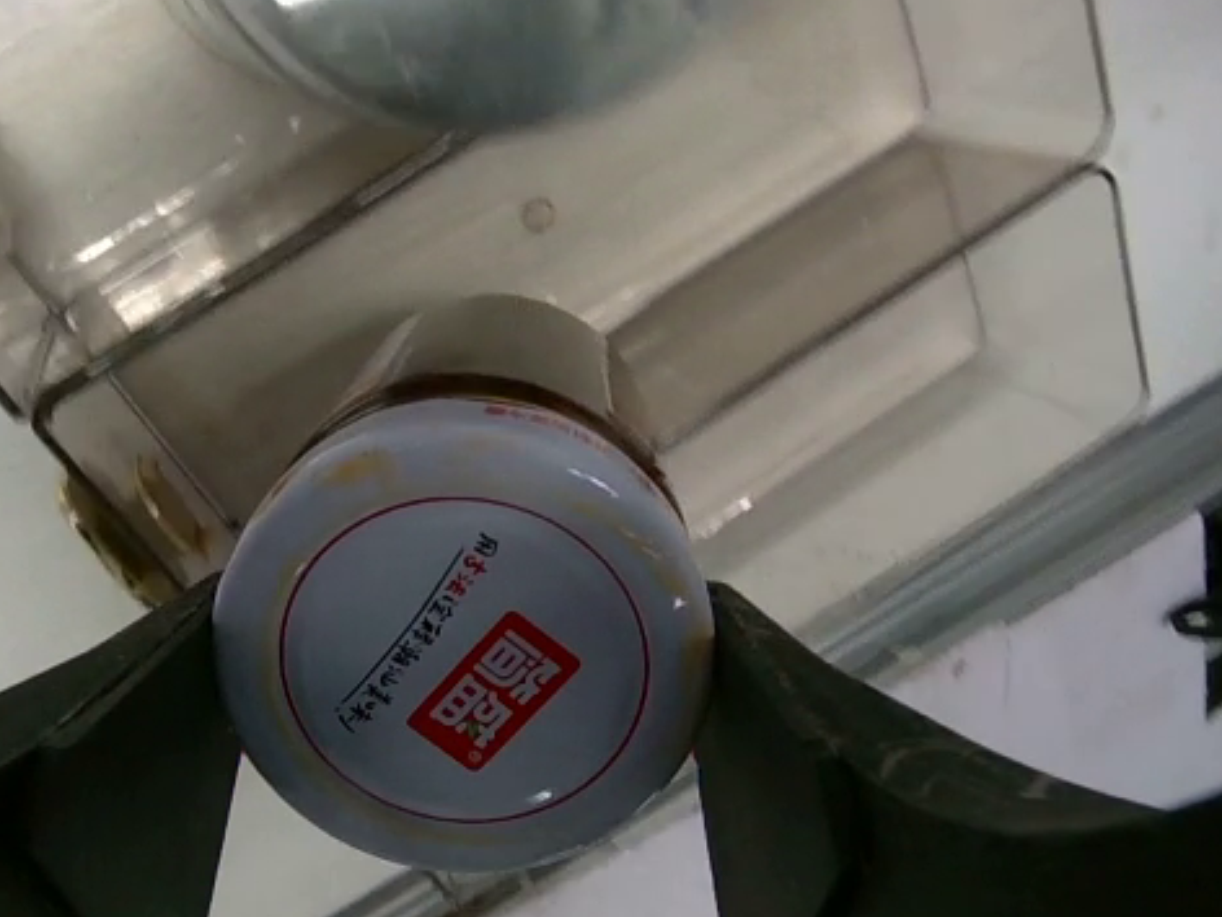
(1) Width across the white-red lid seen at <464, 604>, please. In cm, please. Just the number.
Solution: 5.8
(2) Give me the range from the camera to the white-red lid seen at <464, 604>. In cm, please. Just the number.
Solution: 11.5
